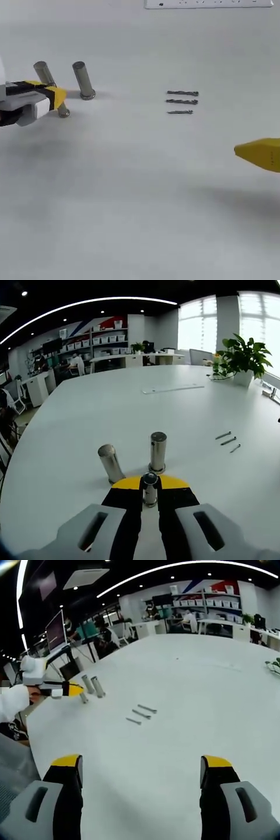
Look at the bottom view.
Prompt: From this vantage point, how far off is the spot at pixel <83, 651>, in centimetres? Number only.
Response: 188.5

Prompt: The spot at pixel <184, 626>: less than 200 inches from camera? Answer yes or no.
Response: yes

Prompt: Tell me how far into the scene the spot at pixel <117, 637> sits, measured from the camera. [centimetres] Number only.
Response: 228.1

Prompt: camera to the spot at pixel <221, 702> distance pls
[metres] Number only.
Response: 0.235

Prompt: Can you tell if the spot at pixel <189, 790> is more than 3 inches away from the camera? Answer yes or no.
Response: yes

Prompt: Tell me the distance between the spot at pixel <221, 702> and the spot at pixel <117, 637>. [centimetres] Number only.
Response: 250.1

